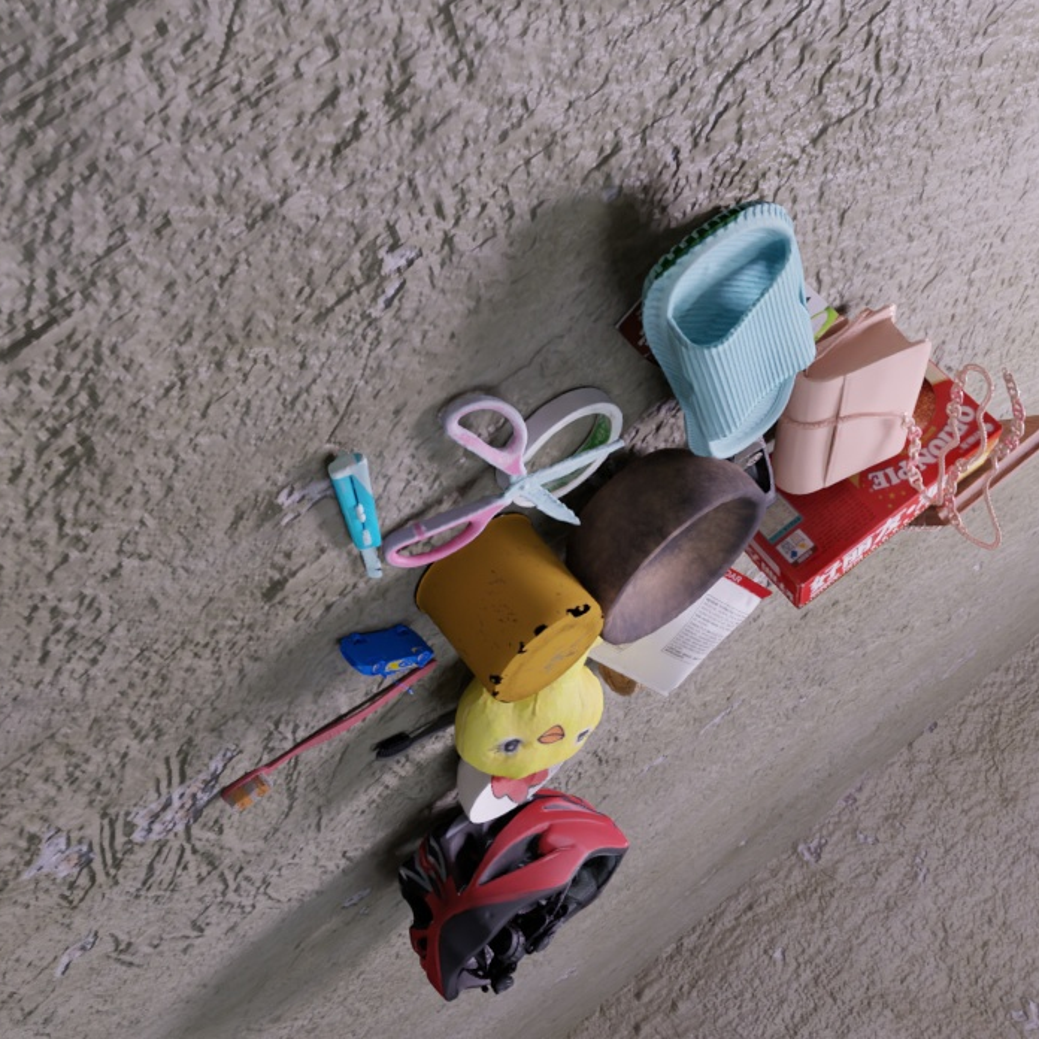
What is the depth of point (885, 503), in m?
1.174
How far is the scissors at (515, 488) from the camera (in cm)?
85.8
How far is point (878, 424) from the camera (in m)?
1.007
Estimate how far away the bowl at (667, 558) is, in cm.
101.6
